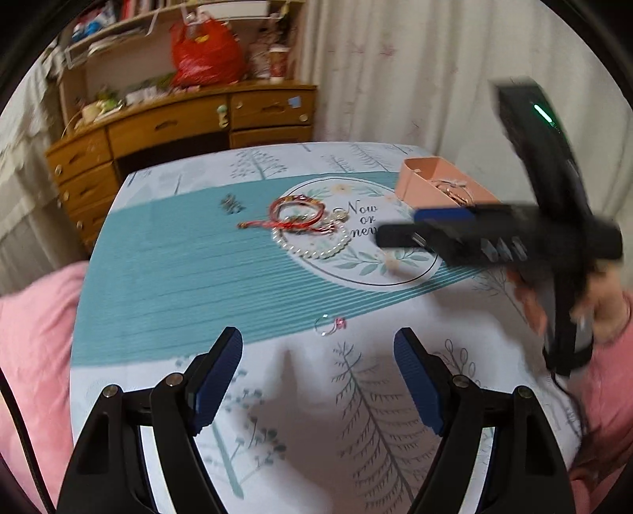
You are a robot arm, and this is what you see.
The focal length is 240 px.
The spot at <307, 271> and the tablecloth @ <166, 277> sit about 132 millimetres from each other.
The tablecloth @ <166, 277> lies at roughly 196 millimetres from the camera.
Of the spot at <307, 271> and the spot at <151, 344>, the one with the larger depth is the spot at <307, 271>.
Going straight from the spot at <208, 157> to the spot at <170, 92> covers 743 millimetres.
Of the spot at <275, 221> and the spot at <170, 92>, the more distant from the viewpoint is the spot at <170, 92>.
